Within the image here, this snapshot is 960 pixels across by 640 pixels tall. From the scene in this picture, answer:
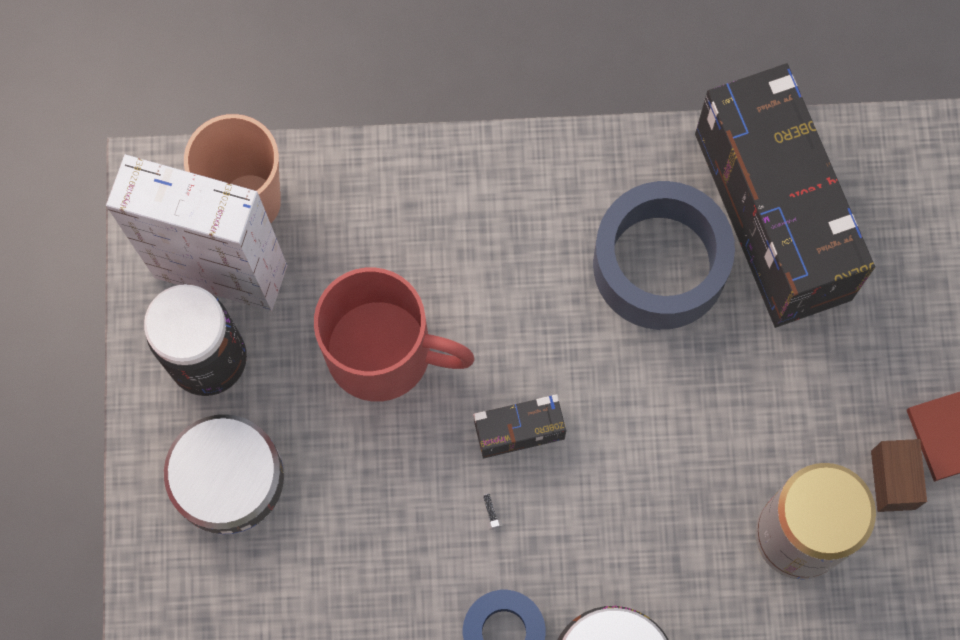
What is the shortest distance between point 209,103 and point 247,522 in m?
0.976

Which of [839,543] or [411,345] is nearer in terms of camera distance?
[839,543]

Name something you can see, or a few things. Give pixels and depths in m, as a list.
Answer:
- can (223, 474): 1.326 m
- cup (237, 157): 1.386 m

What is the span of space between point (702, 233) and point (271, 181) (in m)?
0.331

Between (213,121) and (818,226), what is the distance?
1.458 feet

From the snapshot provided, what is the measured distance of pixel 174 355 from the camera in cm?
127.2

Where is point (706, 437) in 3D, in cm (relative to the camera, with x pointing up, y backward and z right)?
(-8.8, -136.4, 17.0)

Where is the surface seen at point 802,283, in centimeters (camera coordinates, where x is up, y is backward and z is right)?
(2.6, -129.7, 23.0)

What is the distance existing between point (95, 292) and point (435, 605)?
36.85 inches

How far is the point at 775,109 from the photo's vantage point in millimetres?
1331

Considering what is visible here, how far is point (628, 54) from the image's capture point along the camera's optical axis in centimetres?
220.4

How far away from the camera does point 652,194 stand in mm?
1363

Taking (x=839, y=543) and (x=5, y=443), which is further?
(x=5, y=443)

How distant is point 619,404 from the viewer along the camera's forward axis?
1372 mm

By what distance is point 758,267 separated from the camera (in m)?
1.369

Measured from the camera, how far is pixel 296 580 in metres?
1.341

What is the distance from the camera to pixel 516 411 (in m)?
1.334
